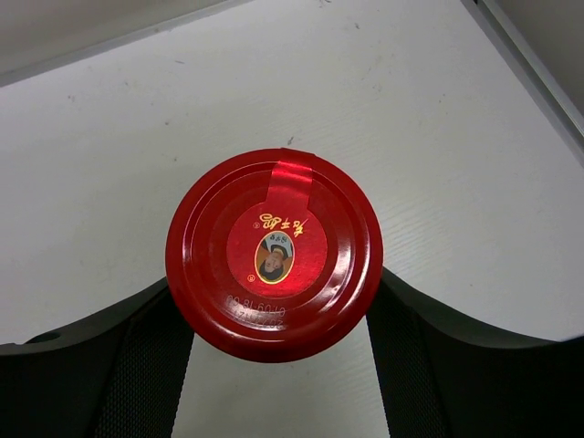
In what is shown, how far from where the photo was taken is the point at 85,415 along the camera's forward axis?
6.8 cm

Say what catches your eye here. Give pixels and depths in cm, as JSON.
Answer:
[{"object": "red-lidded dark jar", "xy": [275, 256], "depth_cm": 10.6}]

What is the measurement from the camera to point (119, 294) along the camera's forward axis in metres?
0.24

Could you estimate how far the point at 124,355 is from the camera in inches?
3.27

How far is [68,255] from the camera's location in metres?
0.24

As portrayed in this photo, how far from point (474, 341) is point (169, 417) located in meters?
0.09

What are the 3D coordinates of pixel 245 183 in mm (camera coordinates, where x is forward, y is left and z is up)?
(113, 15, 12)

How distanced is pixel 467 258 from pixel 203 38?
269mm

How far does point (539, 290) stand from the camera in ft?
0.77

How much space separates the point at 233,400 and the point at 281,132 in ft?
0.61

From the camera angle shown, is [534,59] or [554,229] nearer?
[554,229]

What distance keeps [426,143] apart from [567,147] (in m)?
0.11

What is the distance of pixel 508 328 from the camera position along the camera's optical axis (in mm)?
228

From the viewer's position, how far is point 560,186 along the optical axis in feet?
0.84

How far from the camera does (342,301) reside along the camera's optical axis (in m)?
0.10

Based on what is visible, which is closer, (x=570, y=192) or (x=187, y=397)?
(x=187, y=397)

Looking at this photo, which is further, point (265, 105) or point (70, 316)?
point (265, 105)

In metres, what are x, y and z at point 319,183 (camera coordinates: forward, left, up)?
(0.114, -0.008, 0.012)
